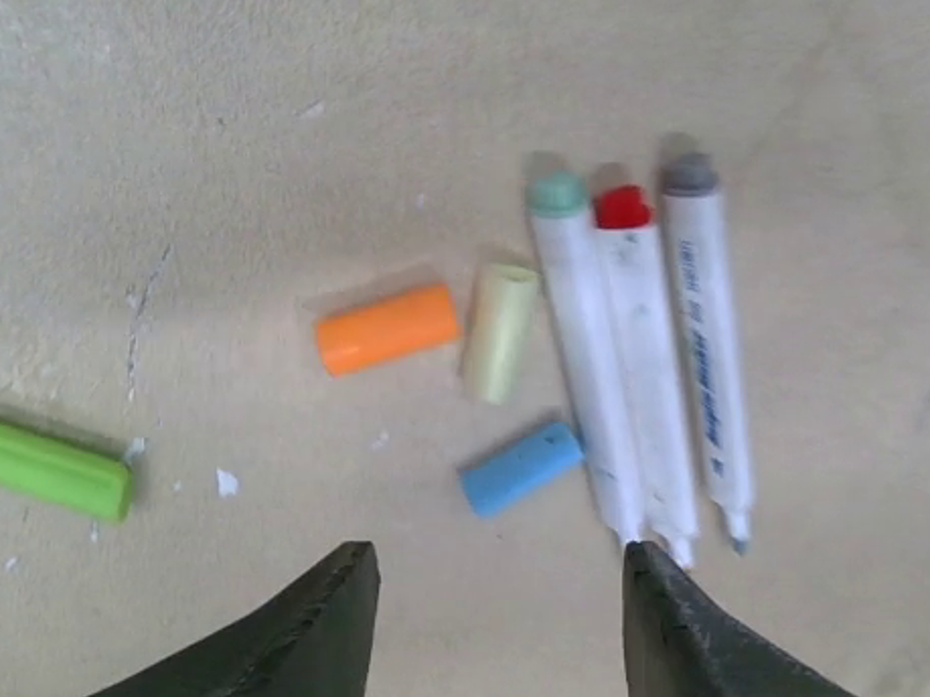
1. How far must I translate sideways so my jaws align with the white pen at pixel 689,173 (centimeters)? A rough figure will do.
Right by 4 cm.
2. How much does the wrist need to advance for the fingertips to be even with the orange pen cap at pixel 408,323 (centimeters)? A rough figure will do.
6 cm.
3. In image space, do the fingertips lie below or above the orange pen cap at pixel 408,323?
Below.
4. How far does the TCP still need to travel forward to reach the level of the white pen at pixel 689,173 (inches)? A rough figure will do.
3 in.
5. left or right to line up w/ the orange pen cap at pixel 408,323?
Left.
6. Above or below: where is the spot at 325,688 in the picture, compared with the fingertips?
Below.
